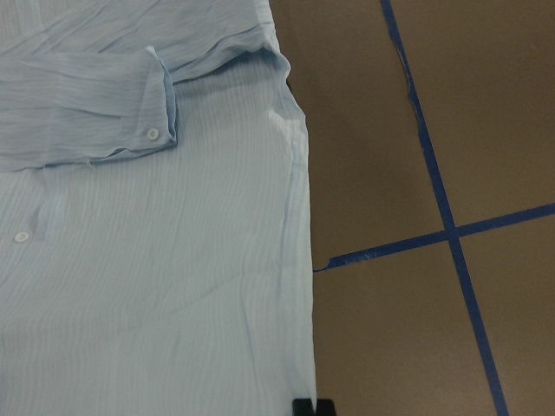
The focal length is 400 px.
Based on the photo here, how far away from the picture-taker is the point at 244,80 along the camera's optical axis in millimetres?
387

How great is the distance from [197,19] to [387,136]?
22.9 centimetres

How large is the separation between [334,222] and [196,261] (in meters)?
0.137

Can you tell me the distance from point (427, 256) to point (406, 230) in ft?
0.104

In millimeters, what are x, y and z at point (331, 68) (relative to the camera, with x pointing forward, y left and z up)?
(405, -54, 139)

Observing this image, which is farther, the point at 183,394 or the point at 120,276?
the point at 120,276

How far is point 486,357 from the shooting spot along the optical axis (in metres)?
0.364

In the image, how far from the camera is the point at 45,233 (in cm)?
37.5

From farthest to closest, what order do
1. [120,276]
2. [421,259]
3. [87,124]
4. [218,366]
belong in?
[87,124]
[421,259]
[120,276]
[218,366]

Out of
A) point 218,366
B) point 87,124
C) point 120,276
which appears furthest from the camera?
point 87,124

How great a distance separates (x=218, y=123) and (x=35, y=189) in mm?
191

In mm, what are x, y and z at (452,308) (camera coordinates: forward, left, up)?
(371, -161, -95)

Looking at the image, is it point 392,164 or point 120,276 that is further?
point 392,164

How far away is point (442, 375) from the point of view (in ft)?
1.207

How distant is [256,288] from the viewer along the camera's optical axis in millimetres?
330

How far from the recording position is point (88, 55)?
0.424 meters

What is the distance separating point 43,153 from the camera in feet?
1.304

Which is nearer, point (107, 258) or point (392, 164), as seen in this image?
point (107, 258)

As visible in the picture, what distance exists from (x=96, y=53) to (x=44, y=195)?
0.523 ft

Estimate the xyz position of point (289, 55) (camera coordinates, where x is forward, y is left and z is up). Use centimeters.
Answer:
(41.1, -1.1, 15.6)

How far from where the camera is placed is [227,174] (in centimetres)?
36.3

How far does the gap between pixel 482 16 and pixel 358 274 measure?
28.0 cm

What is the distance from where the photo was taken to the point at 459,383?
0.365 metres
